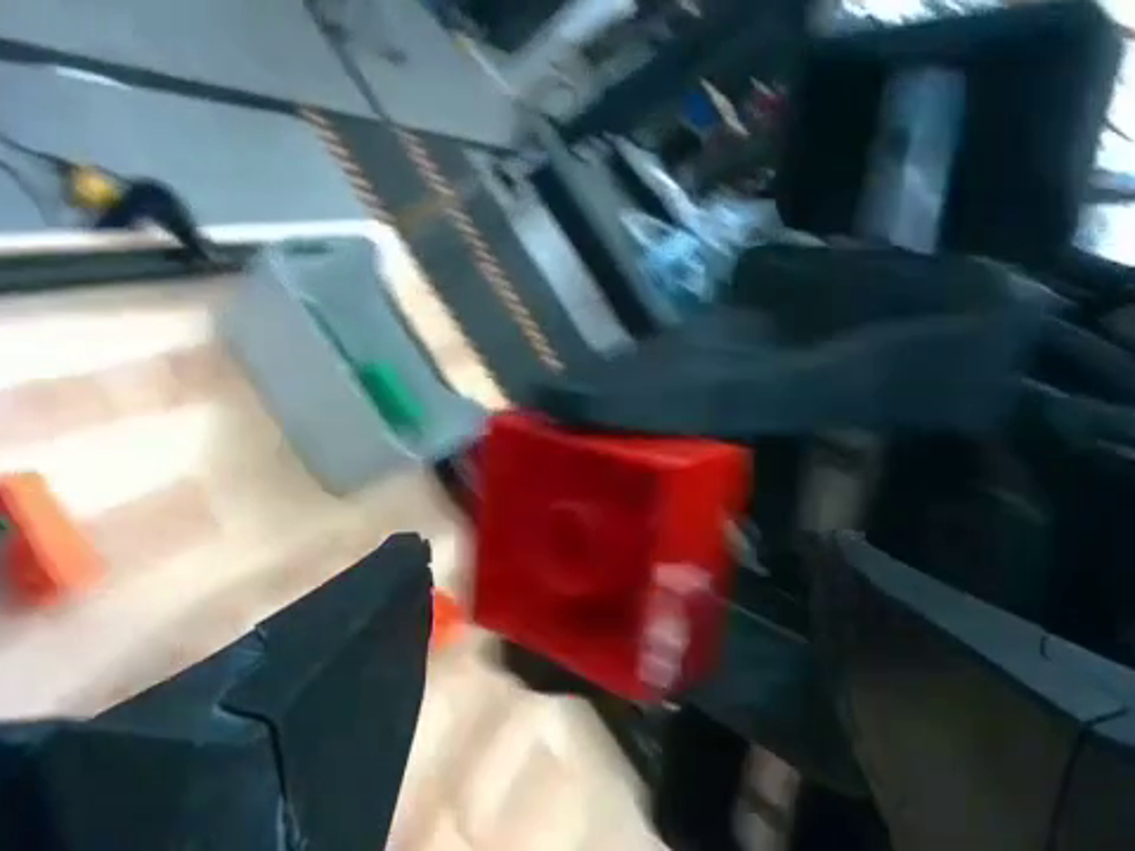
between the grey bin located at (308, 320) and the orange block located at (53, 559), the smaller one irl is the orange block.
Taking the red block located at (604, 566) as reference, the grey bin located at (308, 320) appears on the left side in the photo.
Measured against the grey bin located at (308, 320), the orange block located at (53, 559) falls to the left in the image.
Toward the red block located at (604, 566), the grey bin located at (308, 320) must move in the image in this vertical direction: down.
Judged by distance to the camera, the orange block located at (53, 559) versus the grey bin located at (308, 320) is closer.
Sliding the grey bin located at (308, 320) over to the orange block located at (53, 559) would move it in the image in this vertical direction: down.
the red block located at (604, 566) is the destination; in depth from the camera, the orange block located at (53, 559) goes closer
